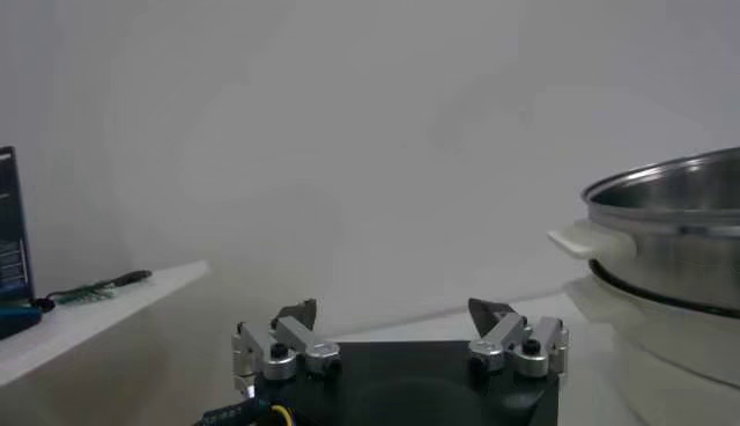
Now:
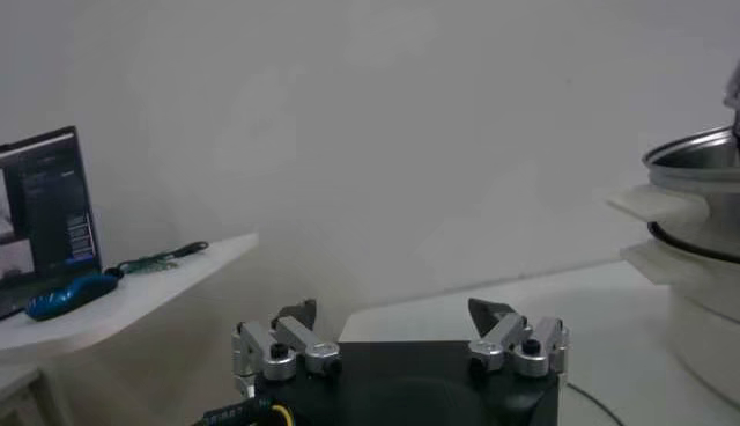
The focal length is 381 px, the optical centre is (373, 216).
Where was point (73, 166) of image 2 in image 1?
[9, 188]
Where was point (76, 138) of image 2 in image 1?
[14, 159]
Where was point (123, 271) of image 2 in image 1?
[53, 302]
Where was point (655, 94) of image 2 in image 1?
[604, 128]
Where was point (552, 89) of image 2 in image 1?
[507, 121]
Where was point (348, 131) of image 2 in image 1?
[306, 157]
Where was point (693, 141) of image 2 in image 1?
[629, 177]
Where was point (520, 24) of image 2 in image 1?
[475, 57]
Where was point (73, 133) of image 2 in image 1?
[11, 154]
